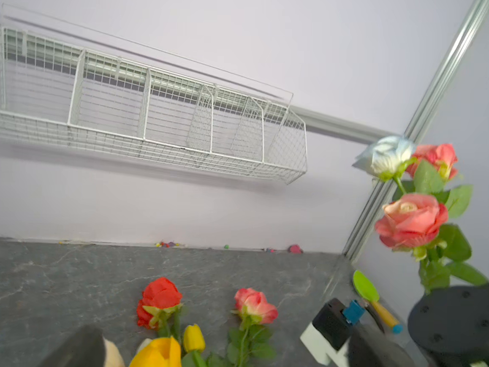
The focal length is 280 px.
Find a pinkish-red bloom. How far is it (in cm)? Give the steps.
Pixel: (252, 305)
Endpoints: (234, 297), (277, 314)
Size in pixels = √((277 - 234)² + (314 - 297)²) = 46 px
Physical size ≈ 9.1 cm
Depth = focal length × physical size / size in pixels = 280 × 9.1 / 46 = 55.4 cm
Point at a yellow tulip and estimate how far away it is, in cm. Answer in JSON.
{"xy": [193, 336], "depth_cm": 49.2}
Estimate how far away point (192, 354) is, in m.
0.470
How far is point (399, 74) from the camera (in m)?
0.754
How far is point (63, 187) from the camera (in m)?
0.622
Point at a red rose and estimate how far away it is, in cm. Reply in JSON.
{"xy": [162, 296], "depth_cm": 52.8}
